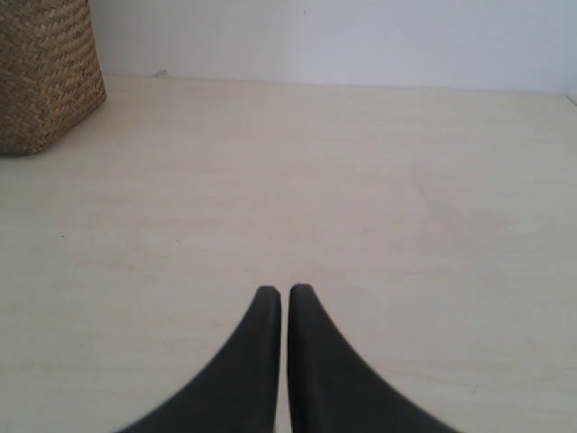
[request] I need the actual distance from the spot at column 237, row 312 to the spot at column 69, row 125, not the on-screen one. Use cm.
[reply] approximately 33.2 cm
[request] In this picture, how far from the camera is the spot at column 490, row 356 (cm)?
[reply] approximately 29.9 cm
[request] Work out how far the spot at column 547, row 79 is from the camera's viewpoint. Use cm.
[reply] approximately 65.0 cm
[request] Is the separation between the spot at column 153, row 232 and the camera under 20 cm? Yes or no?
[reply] no
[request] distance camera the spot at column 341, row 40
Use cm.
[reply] approximately 62.6 cm
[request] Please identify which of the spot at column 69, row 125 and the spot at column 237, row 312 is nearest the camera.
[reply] the spot at column 237, row 312
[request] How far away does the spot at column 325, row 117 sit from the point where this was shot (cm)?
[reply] approximately 58.2 cm
